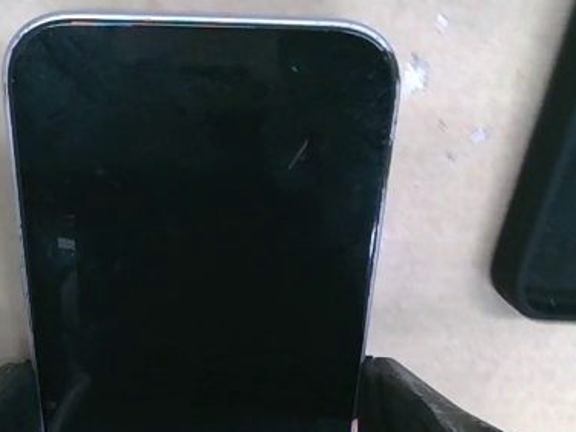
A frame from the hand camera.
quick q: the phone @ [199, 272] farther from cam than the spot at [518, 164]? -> nope
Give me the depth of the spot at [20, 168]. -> 12 centimetres
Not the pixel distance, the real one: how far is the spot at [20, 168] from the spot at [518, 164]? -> 11 centimetres
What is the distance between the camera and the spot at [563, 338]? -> 19 centimetres
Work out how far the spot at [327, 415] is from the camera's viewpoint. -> 14 centimetres
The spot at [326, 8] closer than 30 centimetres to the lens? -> yep
